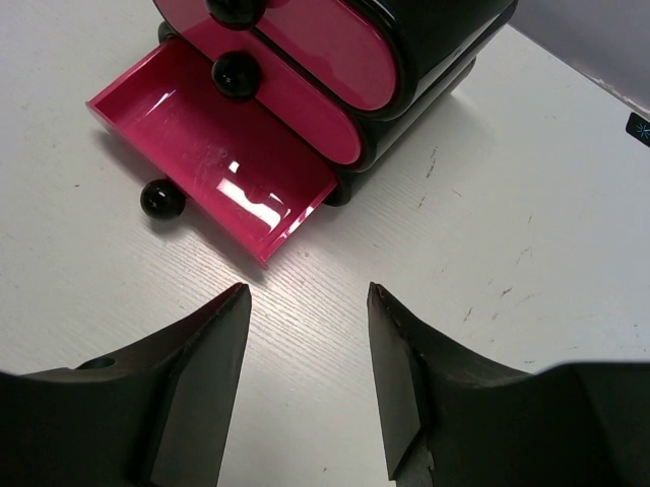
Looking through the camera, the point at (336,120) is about 236 millimetres away.
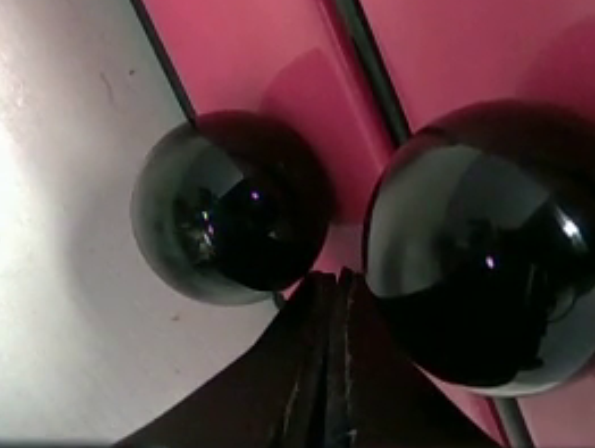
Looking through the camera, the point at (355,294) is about 133 millimetres away.
